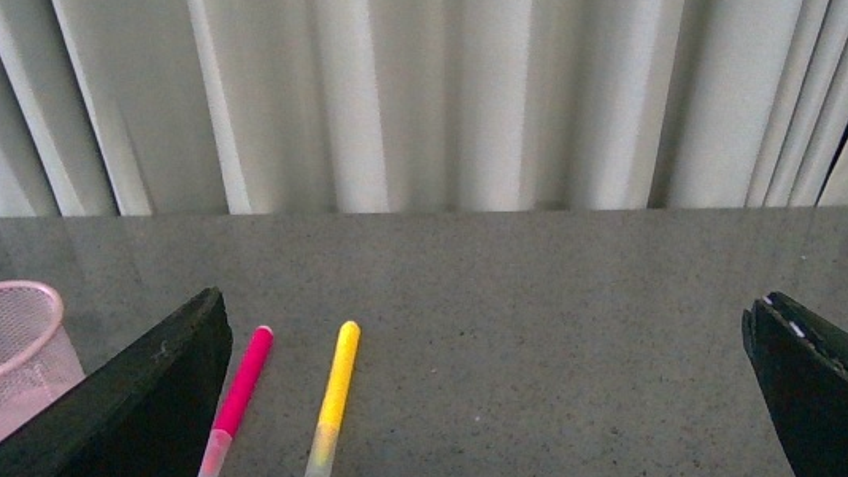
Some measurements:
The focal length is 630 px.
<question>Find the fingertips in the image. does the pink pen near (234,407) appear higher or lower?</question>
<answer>lower</answer>
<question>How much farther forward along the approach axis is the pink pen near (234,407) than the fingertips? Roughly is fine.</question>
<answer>21 cm</answer>
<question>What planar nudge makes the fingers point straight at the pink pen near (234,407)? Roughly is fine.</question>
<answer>14 cm left / 29 cm down</answer>
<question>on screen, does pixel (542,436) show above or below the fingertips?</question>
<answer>below</answer>
